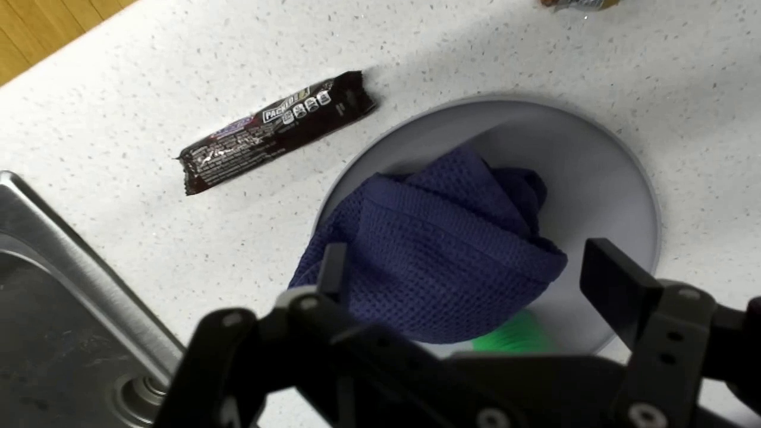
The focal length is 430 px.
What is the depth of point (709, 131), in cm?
30.5
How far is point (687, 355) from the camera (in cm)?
8.3
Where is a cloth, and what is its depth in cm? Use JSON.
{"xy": [439, 237], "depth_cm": 25.4}
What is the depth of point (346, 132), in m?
0.301
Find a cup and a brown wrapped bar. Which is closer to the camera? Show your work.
Cup: at (514, 335), depth ≈ 34.2 cm
Brown wrapped bar: at (276, 131), depth ≈ 27.0 cm
Comparison: 27.0 < 34.2
Closer: brown wrapped bar
